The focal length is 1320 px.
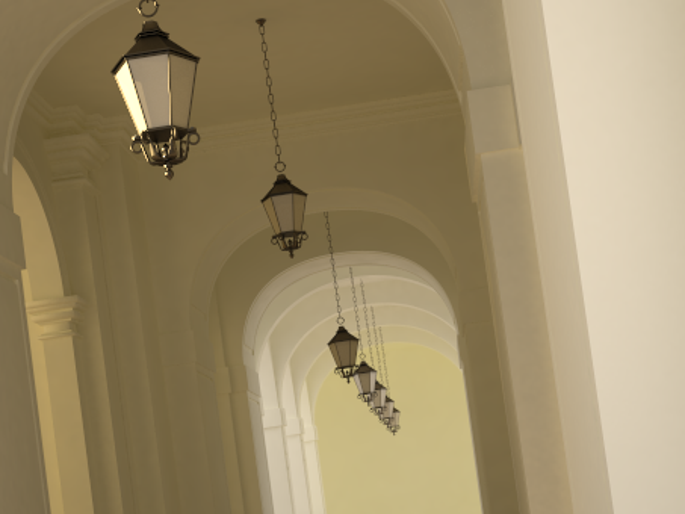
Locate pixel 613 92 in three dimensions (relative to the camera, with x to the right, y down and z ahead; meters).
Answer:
(0.87, -0.51, 4.35)

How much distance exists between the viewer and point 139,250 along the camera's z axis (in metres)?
17.3

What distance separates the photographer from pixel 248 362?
22638mm

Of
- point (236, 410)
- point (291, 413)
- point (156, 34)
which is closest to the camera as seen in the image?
point (156, 34)

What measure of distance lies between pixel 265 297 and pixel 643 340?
1874 centimetres

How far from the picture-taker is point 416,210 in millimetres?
17807

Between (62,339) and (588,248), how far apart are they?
12005 mm

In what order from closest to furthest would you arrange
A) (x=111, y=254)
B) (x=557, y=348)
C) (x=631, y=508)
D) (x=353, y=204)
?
(x=631, y=508) < (x=557, y=348) < (x=111, y=254) < (x=353, y=204)

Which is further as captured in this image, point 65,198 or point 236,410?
point 236,410

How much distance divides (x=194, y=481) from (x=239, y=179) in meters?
4.04

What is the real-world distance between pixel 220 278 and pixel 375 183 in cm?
535

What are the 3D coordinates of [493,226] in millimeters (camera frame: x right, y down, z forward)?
(1000, -193, 8872)

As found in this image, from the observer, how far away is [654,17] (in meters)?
4.38

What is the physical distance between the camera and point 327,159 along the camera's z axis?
17846 mm

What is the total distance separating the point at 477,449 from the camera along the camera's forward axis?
21.4 m

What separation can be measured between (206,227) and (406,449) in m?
26.8

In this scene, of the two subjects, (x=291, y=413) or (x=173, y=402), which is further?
(x=291, y=413)

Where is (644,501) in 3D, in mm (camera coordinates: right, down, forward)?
(954, 766, 4102)

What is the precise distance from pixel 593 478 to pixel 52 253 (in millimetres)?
11761

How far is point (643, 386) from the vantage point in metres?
4.17

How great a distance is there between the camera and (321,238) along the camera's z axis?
2226 centimetres

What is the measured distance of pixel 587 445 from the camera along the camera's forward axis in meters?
4.63

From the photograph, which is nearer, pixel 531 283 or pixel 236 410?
pixel 531 283
